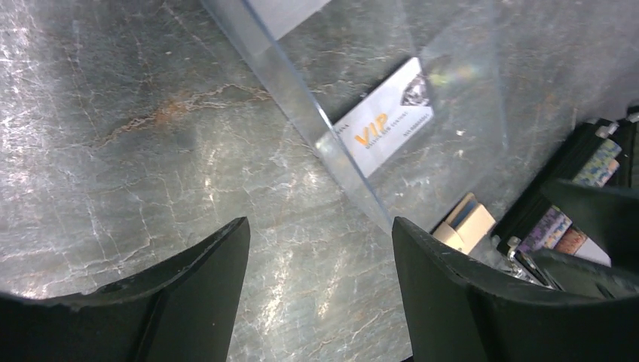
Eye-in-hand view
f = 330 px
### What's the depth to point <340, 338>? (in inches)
Its depth is about 13.8 inches.

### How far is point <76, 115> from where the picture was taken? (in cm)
The camera is 13.4 centimetres from point <76, 115>.

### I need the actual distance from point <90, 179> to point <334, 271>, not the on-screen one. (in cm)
That's roughly 19.5 centimetres.

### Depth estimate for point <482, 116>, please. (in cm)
Its depth is about 29.1 centimetres.

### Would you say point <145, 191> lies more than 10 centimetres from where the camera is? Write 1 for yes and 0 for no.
1

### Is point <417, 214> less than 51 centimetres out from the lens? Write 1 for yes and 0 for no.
1

